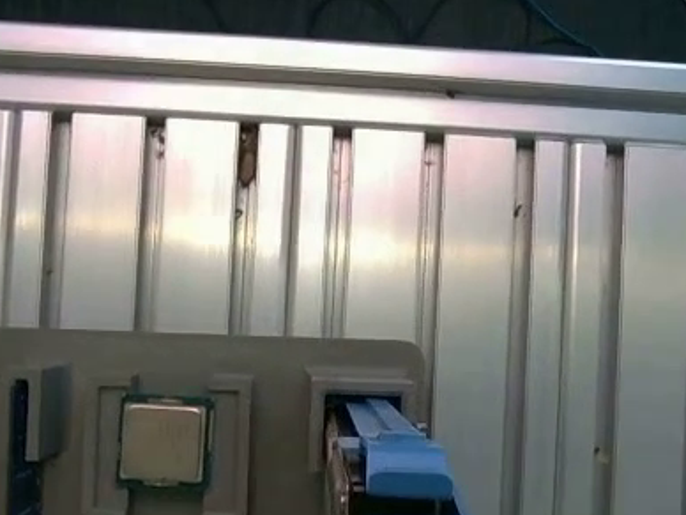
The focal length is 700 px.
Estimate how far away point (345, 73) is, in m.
0.300
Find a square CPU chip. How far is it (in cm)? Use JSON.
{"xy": [167, 432], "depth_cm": 27.4}
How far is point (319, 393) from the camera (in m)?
0.258
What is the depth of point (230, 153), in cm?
30.0
